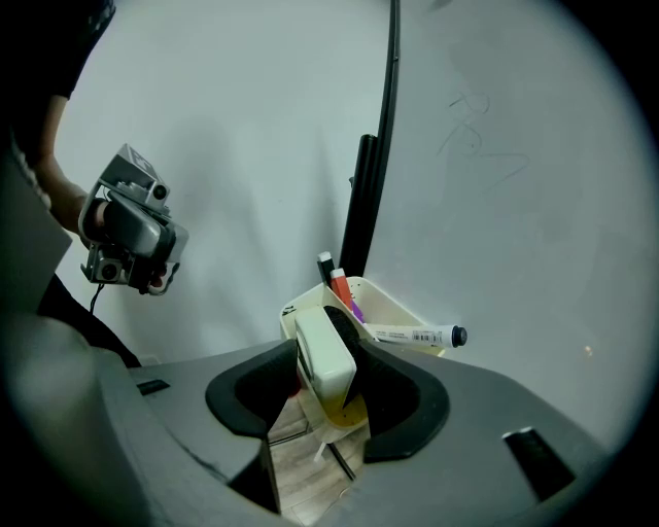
(1) ok so the cream tray at (x=381, y=307) and the surface at (x=340, y=399), which one is further away from the camera in this shot
Tell me briefly.
Solution: The cream tray at (x=381, y=307) is more distant.
(2) dist the white eraser at (x=323, y=360) to the cream tray at (x=381, y=307) in cm? Tell me briefly.
Solution: ~9.5 cm
(3) Would you say the white eraser at (x=323, y=360) is behind the surface at (x=288, y=221), depth-wise, from the camera's view? Yes or no?
Solution: no
